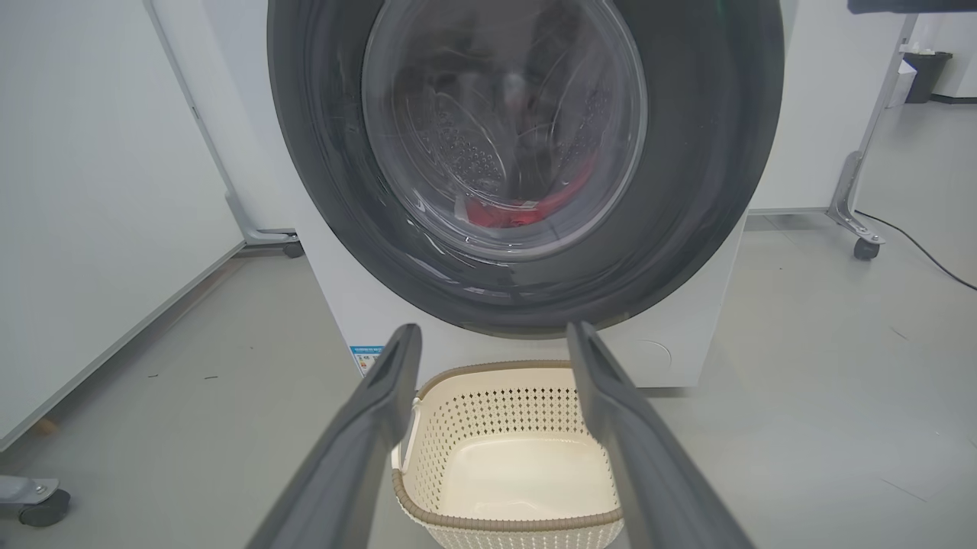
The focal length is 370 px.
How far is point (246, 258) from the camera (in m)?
1.27
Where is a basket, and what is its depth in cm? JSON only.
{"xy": [504, 481], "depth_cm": 53.4}
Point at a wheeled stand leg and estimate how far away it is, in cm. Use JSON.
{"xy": [839, 210], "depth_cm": 99.7}
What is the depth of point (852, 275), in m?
0.87
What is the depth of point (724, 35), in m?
0.31
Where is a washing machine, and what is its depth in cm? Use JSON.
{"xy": [517, 142], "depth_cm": 48.0}
